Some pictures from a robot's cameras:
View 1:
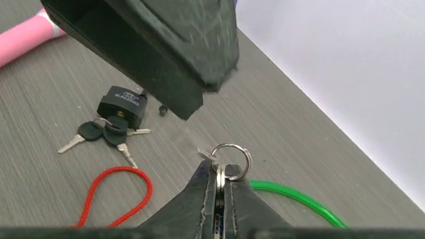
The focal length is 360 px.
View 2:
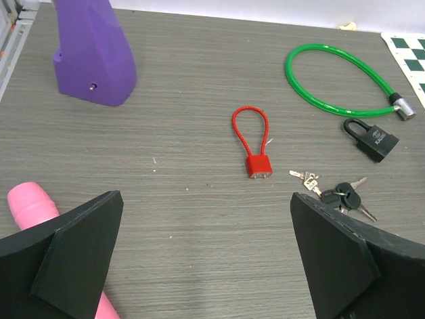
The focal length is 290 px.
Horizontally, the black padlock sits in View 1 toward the left.
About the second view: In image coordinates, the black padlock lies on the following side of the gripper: right.
